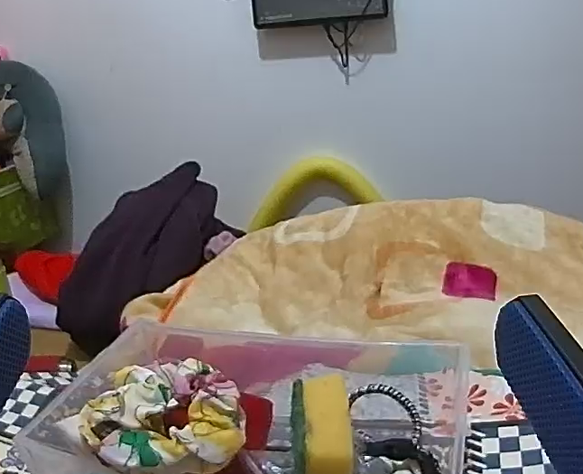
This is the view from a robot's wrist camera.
What's the camera's distance to the spot at (237, 162) in metres? Roughly is fine. Answer in JSON.
=> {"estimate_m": 1.77}
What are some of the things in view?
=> Clear plastic bin, floral scrunchie, sponge, blanket, dark cloth
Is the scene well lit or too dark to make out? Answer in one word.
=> Well-lit
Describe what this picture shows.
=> A clear plastic container holding a floral scrunchie, a yellow and green sponge and other small items sits in front of a tan patterned blanket and a dark piece of fabric, with a plain pale wall behind.
Is distance camera to the scrunchie at (162, 420) smaller than 0.19 m? Answer in JSON.
=> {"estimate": false}
